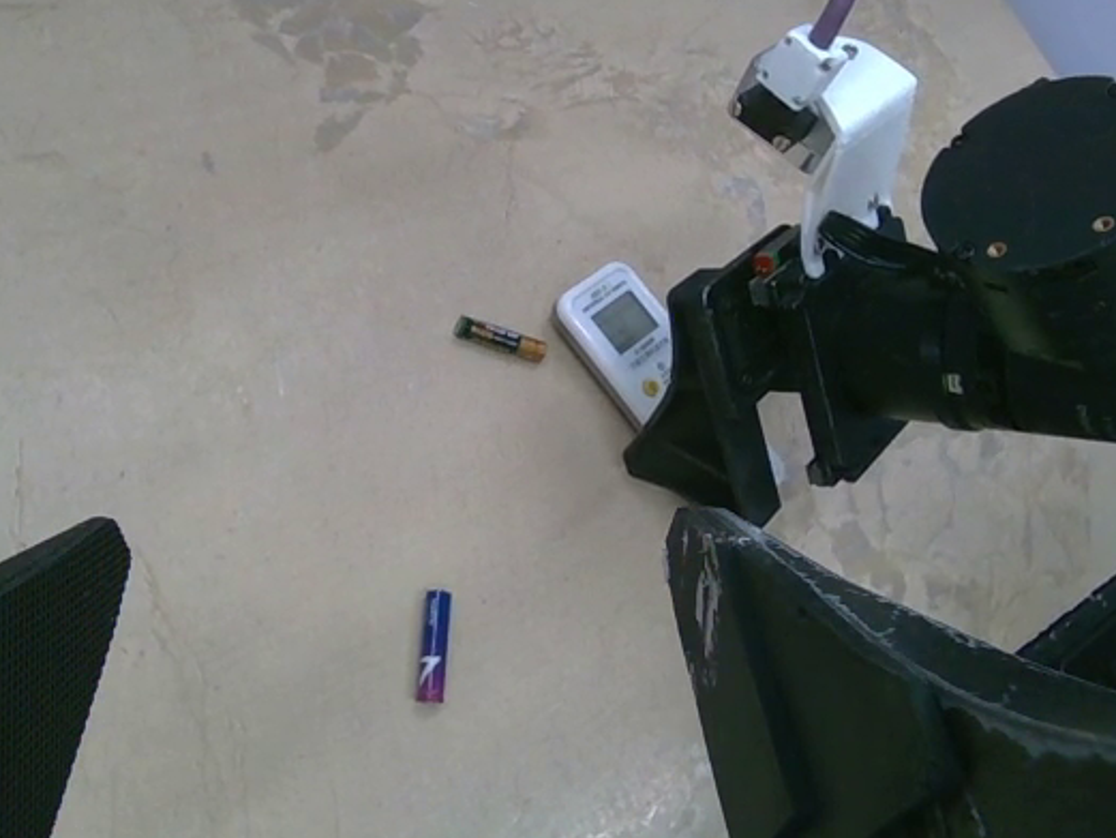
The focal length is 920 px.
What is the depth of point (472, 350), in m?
0.425
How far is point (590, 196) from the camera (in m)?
0.483
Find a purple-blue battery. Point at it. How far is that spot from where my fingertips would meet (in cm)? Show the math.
Where the fingertips would meet: at (407, 524), depth ≈ 14.8 cm
Purple-blue battery: at (433, 648), depth ≈ 36.2 cm
Ahead = object depth - fingertip depth = 36.2 - 14.8 = 21.4 cm
Right of the fingertips ≈ -0.1 cm
Down from the fingertips ≈ 8.4 cm
Total distance = sqrt(ahead^2 + right^2 + down^2) = sqrt(21.4^2 + (-0.1)^2 + 8.4^2) = 23.0 cm
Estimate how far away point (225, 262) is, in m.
0.401
